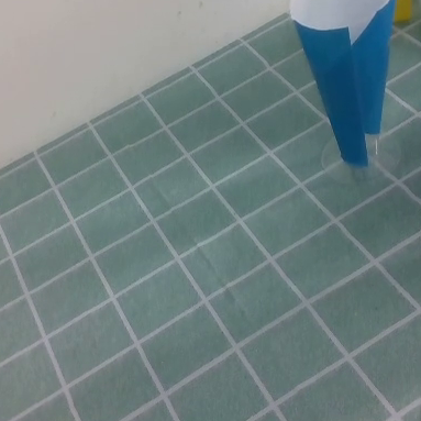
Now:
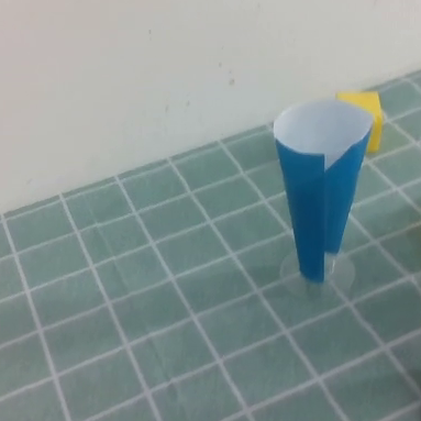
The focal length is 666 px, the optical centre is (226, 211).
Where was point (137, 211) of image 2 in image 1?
[167, 125]
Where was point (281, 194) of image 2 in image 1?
[312, 82]
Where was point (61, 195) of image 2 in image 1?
[88, 122]
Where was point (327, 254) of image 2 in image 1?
[367, 135]
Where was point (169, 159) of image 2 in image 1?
[192, 67]
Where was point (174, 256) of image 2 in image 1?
[211, 164]
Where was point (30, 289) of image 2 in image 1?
[75, 219]
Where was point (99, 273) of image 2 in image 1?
[139, 193]
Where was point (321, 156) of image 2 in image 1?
[345, 30]
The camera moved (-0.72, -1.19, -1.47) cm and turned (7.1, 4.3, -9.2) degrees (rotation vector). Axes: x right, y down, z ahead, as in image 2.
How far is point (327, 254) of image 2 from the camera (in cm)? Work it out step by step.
Same point in image 1: (367, 135)
Lens distortion: small
Corrected for the turn = (367, 135) rotated by (-7.1, -4.3, 9.2) degrees = (319, 237)
Disparity in y = 237 - 254 = -17 px
Pixels from centre = 237 - 211 = 26 px
Depth = (focal length · move down - pixels from centre · move ahead) / disparity = (666 · (-1.19) - 26 · (-1.47)) / (-17) = (-792.54 - (-38.22)) / (-17) = -754.32 / (-17) = 44.4 cm
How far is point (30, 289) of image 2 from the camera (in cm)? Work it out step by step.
Same point in image 1: (75, 219)
Lens distortion: small
Corrected for the turn = (75, 219) rotated by (-7.1, -4.3, 9.2) degrees = (14, 274)
Disparity in x = 14 - 30 = -16 px
Pixels from centre = 14 - 226 = -212 px
Depth = (focal length · move right - pixels from centre · move ahead) / disparity = (666 · (-0.72) - (-212) · (-1.47)) / (-16) = (-479.52 - 311.64) / (-16) = -791.16 / (-16) = 49.4 cm
